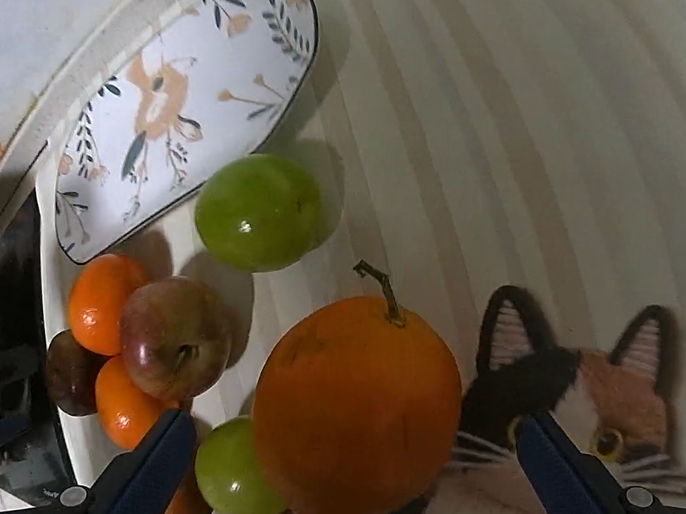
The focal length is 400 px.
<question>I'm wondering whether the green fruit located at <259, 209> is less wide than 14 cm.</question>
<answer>yes</answer>
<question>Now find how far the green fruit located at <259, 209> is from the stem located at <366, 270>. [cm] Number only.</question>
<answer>5.7</answer>
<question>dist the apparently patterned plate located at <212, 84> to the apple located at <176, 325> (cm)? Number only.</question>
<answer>16.5</answer>
